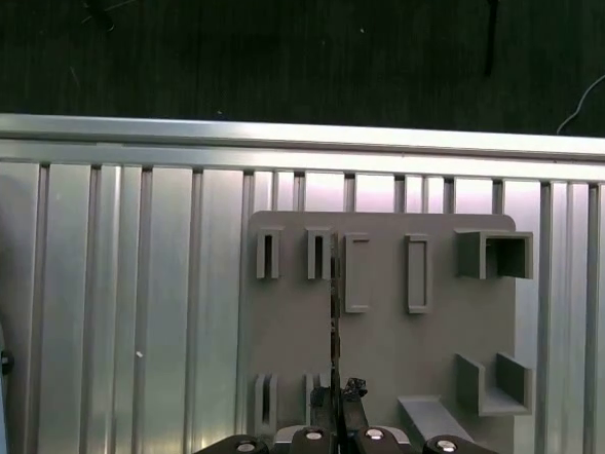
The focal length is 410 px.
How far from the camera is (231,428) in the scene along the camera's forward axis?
0.312 meters

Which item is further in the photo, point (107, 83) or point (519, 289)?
point (107, 83)

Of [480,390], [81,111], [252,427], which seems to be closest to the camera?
[480,390]

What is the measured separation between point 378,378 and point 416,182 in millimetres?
156

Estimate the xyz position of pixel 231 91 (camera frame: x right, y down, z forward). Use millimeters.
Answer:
(-196, -375, 1139)

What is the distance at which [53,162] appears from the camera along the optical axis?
0.317 meters

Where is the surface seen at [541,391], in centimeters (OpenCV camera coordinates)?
(19.2, 13.2, 31.7)

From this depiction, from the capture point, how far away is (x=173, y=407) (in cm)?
31.1

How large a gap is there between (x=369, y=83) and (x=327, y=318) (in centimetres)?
97.7

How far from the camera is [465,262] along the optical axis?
298 mm

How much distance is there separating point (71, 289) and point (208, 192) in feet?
0.422

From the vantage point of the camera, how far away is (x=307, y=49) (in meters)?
1.152

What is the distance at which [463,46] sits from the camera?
45.83 inches

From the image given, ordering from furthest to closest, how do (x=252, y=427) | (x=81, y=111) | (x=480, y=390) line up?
1. (x=81, y=111)
2. (x=252, y=427)
3. (x=480, y=390)

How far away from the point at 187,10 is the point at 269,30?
0.777 ft

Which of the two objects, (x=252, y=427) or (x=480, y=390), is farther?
(x=252, y=427)

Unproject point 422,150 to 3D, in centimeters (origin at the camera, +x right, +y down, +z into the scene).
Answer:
(9.6, -6.1, 32.5)

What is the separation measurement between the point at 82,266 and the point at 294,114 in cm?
90.4

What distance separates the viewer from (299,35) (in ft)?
3.787

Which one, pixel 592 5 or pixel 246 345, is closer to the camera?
pixel 246 345

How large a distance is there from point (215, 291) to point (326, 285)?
0.086 meters

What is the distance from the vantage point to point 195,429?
1.021ft

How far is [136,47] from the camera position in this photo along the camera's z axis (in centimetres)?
114.2
